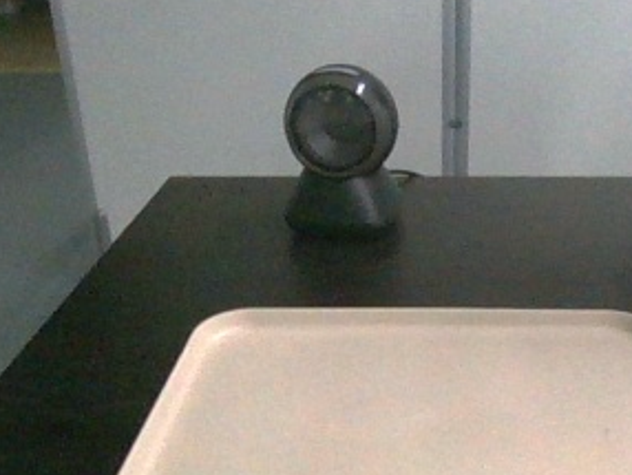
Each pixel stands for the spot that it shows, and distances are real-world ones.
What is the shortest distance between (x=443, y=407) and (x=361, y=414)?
0.047 m

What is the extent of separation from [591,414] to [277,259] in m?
0.309

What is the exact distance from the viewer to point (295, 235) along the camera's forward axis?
30.02 inches

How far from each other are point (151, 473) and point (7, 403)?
0.437 feet

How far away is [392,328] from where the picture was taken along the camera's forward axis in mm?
598

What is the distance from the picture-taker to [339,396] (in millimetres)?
523

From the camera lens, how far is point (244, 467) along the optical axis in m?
0.465

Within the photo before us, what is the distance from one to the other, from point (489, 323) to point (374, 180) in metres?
0.208

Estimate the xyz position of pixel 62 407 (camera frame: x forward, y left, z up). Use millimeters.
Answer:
(541, 148, -102)

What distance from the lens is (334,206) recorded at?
0.747 meters

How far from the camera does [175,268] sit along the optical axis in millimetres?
717

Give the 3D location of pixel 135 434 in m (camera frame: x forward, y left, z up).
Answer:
(0.509, 0.101, -0.112)

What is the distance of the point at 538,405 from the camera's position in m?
0.495

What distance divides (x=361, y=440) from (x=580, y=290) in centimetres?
23.7

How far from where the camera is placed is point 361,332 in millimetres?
595

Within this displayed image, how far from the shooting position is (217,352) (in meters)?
0.583

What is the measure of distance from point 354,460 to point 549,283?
252mm

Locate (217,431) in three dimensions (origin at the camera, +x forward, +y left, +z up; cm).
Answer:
(49.9, 5.4, -10.9)
